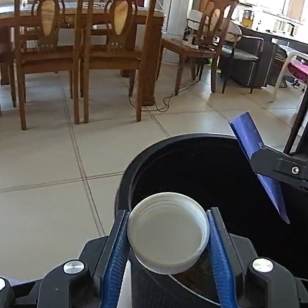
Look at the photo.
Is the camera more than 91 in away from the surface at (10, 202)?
no
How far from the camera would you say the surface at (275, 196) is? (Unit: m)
Close to 0.187 m.
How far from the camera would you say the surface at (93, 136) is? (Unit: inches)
I'd estimate 65.7 in.
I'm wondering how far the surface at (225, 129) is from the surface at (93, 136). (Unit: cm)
The distance is about 100.1 cm.
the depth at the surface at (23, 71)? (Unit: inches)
I'd say 59.4 in.
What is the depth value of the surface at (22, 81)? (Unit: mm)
1534 mm from the camera.
